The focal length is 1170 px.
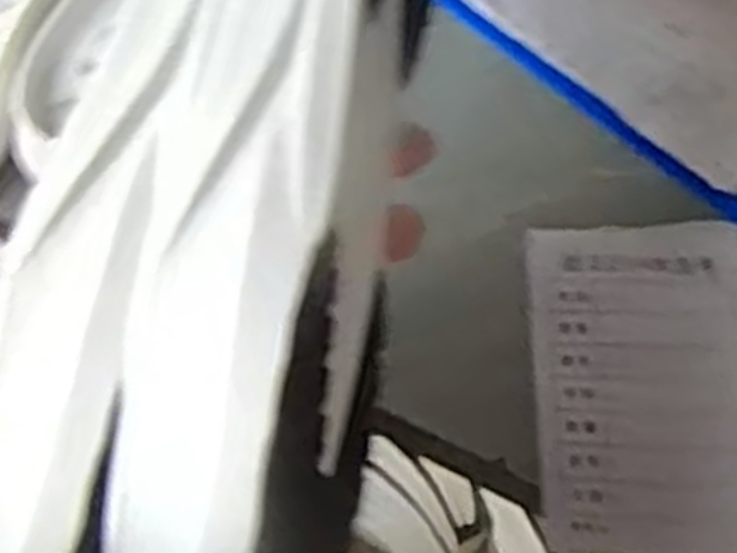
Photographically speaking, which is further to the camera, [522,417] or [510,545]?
[510,545]

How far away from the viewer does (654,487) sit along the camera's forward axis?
0.45 meters

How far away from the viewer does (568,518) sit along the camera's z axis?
0.44 meters

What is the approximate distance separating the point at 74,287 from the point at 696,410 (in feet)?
0.89

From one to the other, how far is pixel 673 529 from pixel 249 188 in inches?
9.77

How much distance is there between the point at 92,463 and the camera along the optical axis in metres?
0.27

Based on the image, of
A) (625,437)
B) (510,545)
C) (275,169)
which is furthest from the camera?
(510,545)

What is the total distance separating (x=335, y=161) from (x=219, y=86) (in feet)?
0.11

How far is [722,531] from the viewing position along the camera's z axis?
43.9 cm

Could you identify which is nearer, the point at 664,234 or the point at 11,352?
the point at 11,352

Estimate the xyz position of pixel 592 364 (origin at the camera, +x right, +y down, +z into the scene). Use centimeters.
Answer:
(8.6, 3.3, 46.4)

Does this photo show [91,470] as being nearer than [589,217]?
Yes

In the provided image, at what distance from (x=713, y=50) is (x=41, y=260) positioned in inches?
13.39

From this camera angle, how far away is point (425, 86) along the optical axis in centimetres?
50.1

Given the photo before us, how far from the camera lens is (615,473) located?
1.466ft

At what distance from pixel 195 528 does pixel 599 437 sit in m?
0.23

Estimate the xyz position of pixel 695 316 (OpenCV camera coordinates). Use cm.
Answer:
(12.7, 1.5, 47.0)

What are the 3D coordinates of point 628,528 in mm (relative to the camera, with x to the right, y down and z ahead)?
(93, 89, 438)

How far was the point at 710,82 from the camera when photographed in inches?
19.84

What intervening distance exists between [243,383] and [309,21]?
0.08 m

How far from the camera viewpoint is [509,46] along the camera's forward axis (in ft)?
1.65

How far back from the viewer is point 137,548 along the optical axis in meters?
0.26

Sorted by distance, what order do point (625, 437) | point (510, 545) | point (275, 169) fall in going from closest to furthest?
1. point (275, 169)
2. point (625, 437)
3. point (510, 545)
